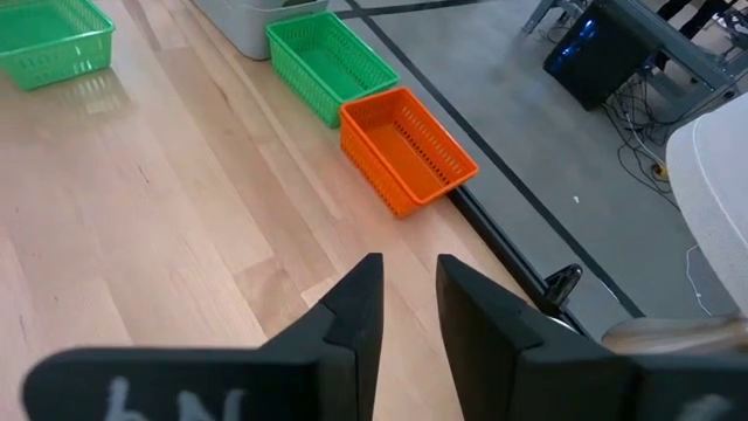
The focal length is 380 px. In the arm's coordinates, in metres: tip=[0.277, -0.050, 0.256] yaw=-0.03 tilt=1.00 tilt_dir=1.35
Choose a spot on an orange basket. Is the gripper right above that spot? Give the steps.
Orange basket: at (401, 147)
Where the gripper would land: (295, 409)
Gap right in the image ≈ 0.105 m
Gap up in the image ≈ 0.324 m
Image right, in the arm's axes = (cos(yaw), sin(yaw)) = (cos(-0.03), sin(-0.03)) = (1.000, -0.030)
Image up, in the arm's axes = (-sin(yaw), cos(yaw)) = (0.030, 1.000)
Move = gap right · image right + gap up · image up = 0.105 · (1.000, -0.030) + 0.324 · (0.030, 1.000) = (0.115, 0.321) m
Goal = tip + move = (0.277, -0.050) + (0.115, 0.321) = (0.392, 0.271) m
Length of the move = √(0.115² + 0.321²) = 0.341 m
Lined up (within 0.02 m)? 0.341 ≥ 0.02, so no
